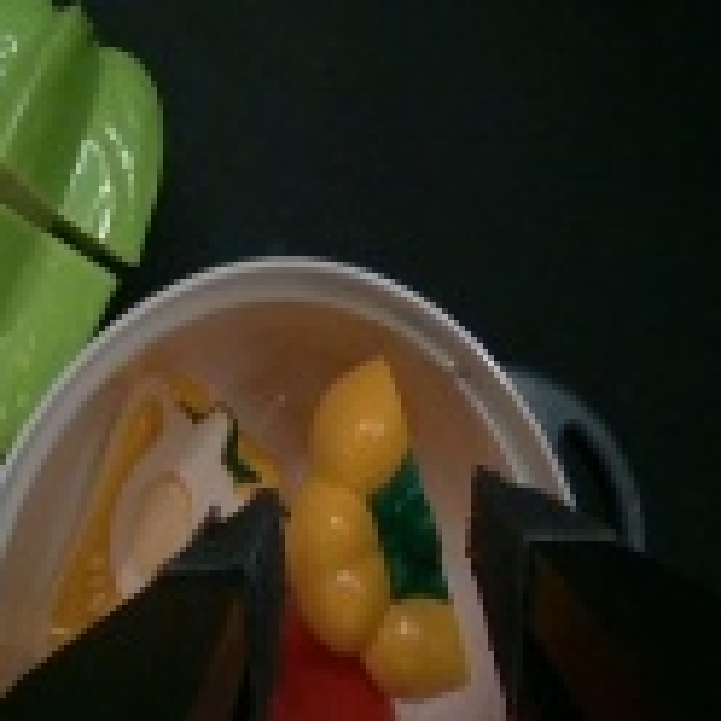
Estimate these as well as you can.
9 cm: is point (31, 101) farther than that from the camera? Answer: Yes.
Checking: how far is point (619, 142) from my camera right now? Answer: 22.4 cm.
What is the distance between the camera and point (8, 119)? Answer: 16.3 cm.
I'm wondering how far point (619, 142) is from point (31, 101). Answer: 13.5 cm.
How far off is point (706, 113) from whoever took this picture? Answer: 23.0 cm.
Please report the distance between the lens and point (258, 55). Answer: 20.5 cm.
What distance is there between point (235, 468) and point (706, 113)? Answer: 13.7 cm.
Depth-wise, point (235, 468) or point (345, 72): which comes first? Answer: Point (235, 468).
